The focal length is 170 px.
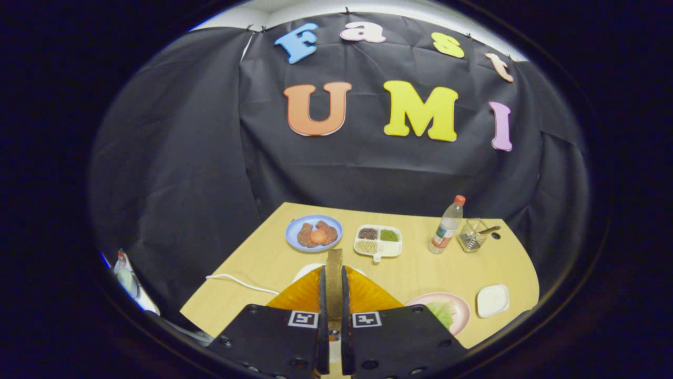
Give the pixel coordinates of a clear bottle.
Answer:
[447,227]

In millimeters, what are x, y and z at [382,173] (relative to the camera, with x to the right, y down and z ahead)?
(192, -100, 774)

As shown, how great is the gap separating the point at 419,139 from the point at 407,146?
0.243 feet

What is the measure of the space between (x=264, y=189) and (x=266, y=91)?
0.606 m

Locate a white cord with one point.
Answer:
(241, 282)

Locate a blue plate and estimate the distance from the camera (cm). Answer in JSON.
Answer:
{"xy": [314, 232], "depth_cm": 56.2}

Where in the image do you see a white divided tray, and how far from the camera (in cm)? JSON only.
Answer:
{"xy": [379, 241], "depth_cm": 53.9}

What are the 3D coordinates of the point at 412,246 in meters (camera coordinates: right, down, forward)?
(0.248, 0.214, 0.527)

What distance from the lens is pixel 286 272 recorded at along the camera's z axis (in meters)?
0.413

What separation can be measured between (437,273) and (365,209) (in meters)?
0.532

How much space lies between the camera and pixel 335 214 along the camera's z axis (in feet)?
2.405

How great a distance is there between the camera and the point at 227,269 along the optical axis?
37.5 centimetres

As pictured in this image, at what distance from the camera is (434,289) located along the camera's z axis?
333 mm

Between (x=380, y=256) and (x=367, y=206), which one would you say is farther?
(x=367, y=206)

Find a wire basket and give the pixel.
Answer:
(472, 235)

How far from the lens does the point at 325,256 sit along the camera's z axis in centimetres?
48.9

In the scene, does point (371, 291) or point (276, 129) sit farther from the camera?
point (276, 129)

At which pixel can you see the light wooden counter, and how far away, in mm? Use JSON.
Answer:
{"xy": [262, 262], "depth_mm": 434}

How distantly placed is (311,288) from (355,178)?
727 mm

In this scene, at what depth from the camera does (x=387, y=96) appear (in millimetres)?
626

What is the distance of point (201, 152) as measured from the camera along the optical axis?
0.513 m

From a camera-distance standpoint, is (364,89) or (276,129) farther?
(276,129)

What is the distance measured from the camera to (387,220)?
68.4 cm
